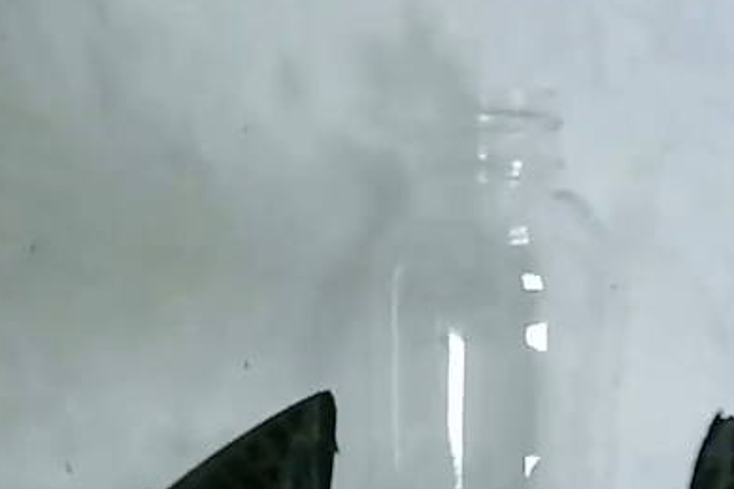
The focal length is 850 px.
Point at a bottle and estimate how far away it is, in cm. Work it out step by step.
Position in the image: (493, 335)
Edge pixels: (377, 437), (607, 439)
Span in the image = sqrt((607 - 377)^2 + (439 - 437)^2) = 230 px
Physical span ≈ 4.5 cm
Distance from the camera = focal length * physical span / span in the image = 850 * 4.5 / 230 = 16.6 cm
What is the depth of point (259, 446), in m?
0.122
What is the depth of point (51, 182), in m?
0.153
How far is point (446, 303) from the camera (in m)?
0.161
